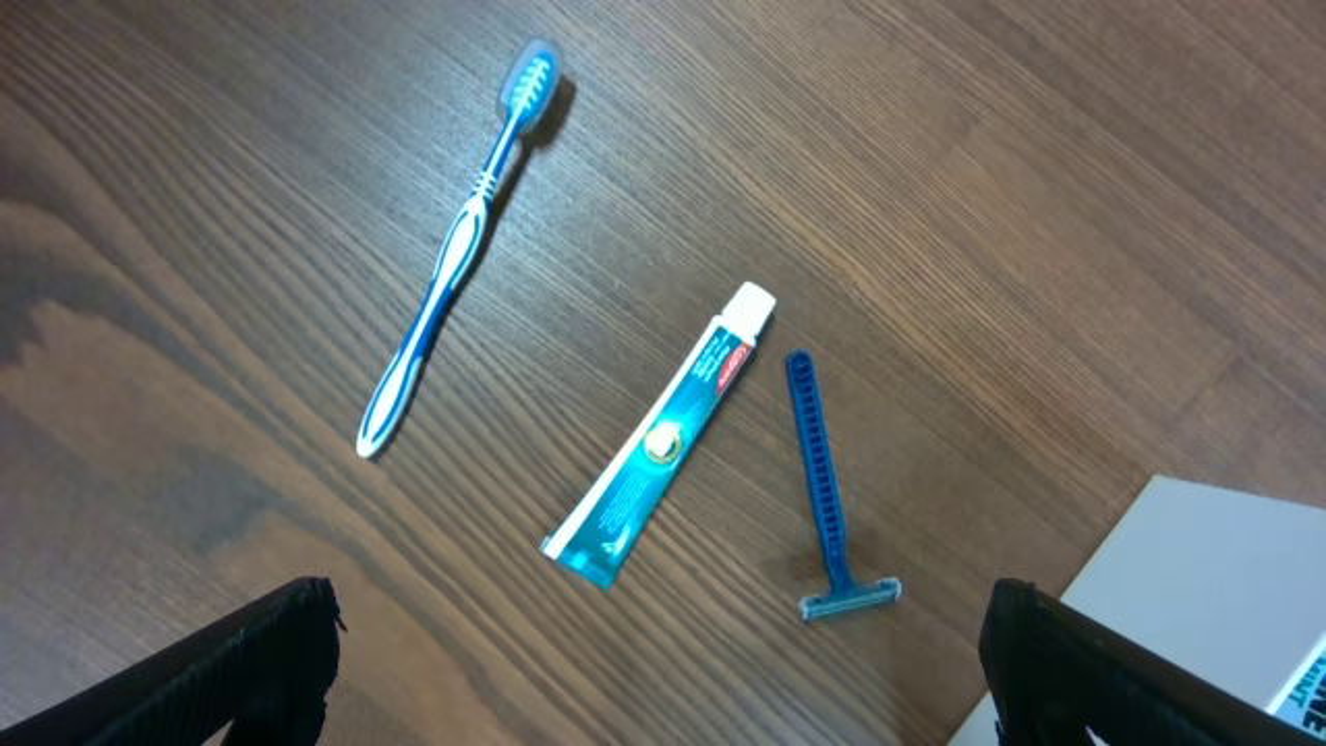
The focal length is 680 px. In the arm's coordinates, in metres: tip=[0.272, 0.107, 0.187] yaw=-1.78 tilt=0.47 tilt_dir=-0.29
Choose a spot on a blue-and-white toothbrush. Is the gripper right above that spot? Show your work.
Blue-and-white toothbrush: pixel (531, 79)
Going straight down, the gripper lands at: (643, 463)
Gap right in the image ≈ -0.048 m
Gap up in the image ≈ 0.157 m
Image right, in the arm's axes = (cos(yaw), sin(yaw)) = (cos(-1.78), sin(-1.78)) = (-0.208, -0.978)
Image up, in the arm's axes = (-sin(yaw), cos(yaw)) = (0.978, -0.208)
Move = gap right × image right + gap up × image up = -0.048 × (-0.208, -0.978) + 0.157 × (0.978, -0.208) = (0.164, 0.014) m
Target = tip + move = (0.272, 0.107) + (0.164, 0.014) = (0.436, 0.121) m
Length of the move = √(0.164² + 0.014²) = 0.165 m
Lined up (within 0.02 m)? 0.165 ≥ 0.02, so no
